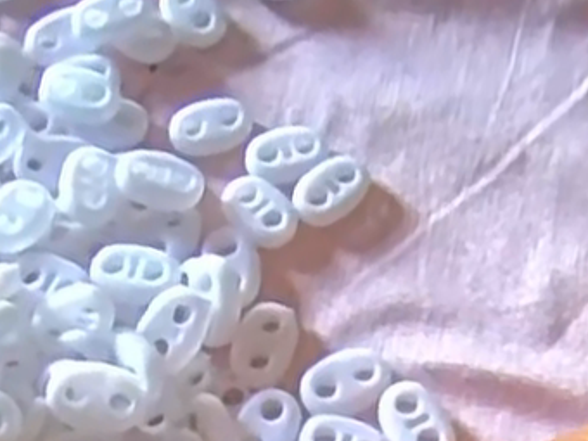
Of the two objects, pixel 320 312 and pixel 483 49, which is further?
pixel 483 49

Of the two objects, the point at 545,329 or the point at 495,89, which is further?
the point at 495,89

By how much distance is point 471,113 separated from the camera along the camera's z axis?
12.89 inches

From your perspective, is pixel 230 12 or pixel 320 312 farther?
pixel 230 12

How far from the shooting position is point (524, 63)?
335 mm

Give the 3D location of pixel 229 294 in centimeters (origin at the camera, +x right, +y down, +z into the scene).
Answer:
(-1.6, 1.8, 29.1)

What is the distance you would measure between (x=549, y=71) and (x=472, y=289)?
72 millimetres

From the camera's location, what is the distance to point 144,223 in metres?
0.309

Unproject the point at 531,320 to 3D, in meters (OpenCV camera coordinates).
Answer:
(0.061, 0.026, 0.298)

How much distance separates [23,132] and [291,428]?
0.362ft

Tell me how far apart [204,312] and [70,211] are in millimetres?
48

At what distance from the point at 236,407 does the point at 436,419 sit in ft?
0.163

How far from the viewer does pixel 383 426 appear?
0.916 ft

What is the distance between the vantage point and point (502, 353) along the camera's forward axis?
0.293 metres

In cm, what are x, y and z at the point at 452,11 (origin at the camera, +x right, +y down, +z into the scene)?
(4.6, -6.1, 34.6)

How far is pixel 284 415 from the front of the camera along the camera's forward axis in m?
0.281

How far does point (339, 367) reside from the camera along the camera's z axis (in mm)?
287

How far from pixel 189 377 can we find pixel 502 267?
3.40 inches

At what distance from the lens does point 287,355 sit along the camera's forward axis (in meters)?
0.290

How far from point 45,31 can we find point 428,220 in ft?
0.406

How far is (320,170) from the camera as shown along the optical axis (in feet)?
1.032
